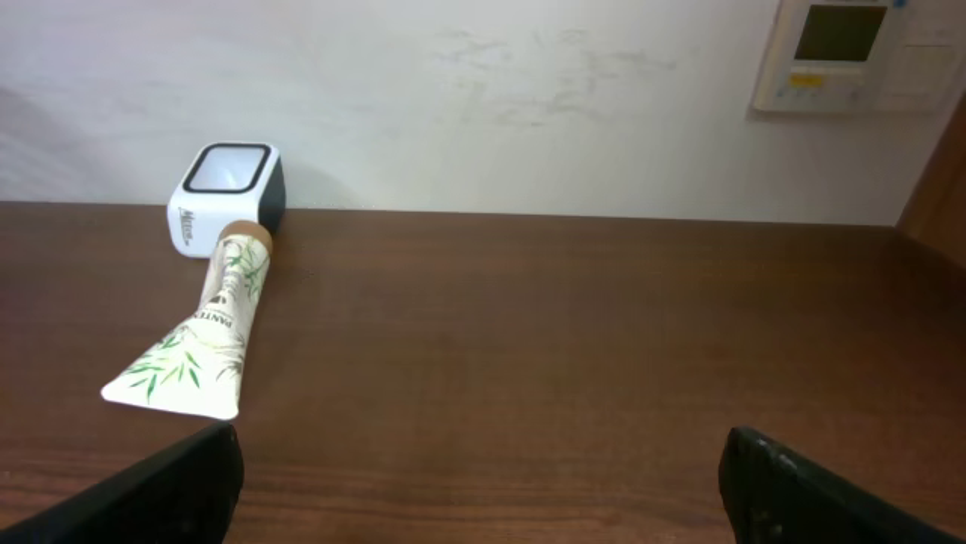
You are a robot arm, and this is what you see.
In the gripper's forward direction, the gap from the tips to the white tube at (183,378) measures 0.18 metres.
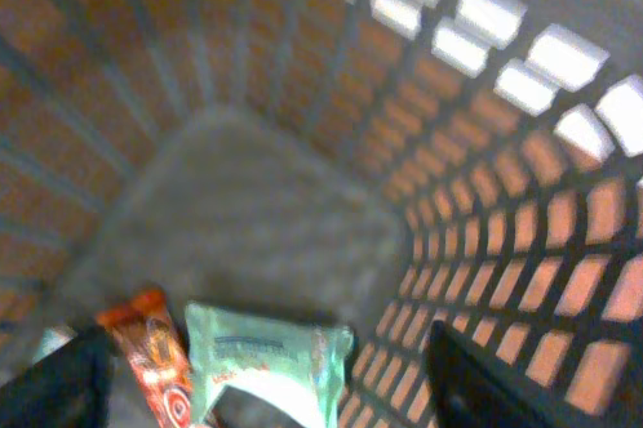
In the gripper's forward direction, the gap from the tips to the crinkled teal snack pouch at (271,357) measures 0.16 metres.
